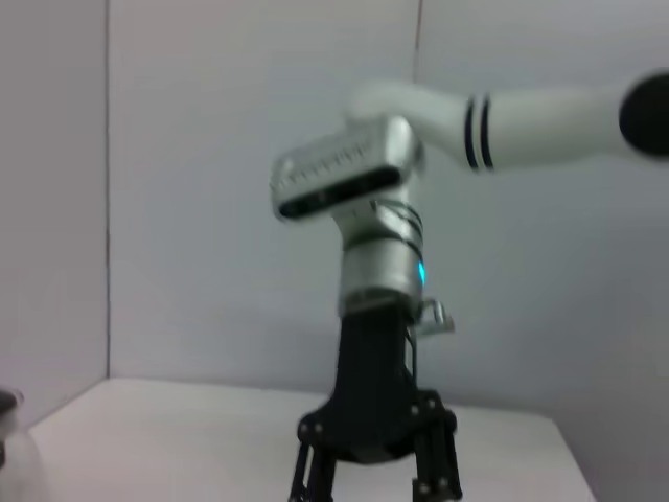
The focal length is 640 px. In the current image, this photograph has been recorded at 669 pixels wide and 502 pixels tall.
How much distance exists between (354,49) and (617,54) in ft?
1.01

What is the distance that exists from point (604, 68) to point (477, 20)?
16.0cm

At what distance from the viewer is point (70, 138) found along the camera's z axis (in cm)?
73.9

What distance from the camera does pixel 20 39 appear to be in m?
0.64

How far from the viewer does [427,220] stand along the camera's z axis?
80.2 cm

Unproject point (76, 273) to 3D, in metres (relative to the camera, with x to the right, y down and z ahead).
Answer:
(-0.302, 0.022, 0.774)

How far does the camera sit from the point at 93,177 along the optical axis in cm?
79.5

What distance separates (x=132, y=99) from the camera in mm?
811

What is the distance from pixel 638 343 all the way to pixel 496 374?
0.581 ft

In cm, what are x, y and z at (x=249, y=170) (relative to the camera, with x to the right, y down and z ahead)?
(-10.0, -10.8, 81.1)

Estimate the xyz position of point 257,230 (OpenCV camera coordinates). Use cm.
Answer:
(-9.0, -3.2, 82.3)

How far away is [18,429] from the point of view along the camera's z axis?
18.97 inches

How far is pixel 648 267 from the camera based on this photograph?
2.575 ft

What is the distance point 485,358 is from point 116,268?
497 mm

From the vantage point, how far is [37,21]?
663mm

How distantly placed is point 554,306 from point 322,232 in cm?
30.6

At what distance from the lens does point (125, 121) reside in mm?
816

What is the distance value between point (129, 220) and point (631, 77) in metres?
0.64
